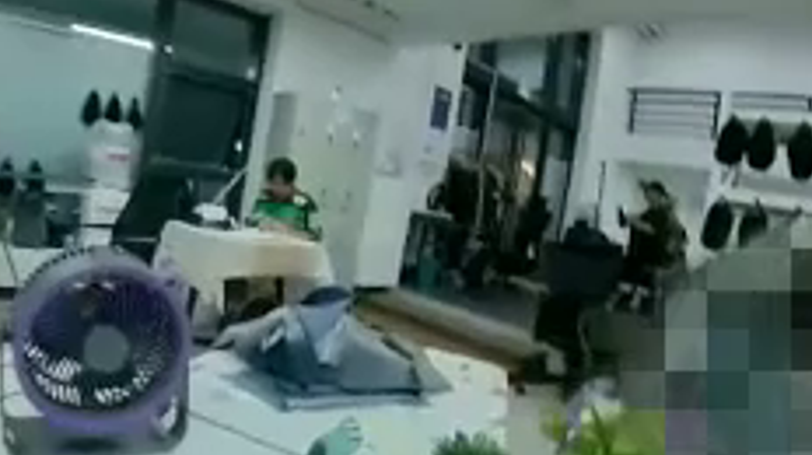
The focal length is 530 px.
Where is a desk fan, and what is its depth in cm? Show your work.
Pixel: (96, 330)
Endpoints: (1, 357), (187, 357)
Span in pixels = 187 - 1 = 186 px
Actual span: about 15.0 cm
Depth = focal length * actual span / span in pixels = 530 * 15.0 / 186 = 42.7 cm
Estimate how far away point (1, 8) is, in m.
3.274
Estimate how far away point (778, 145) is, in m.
2.139
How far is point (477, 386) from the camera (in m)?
1.224
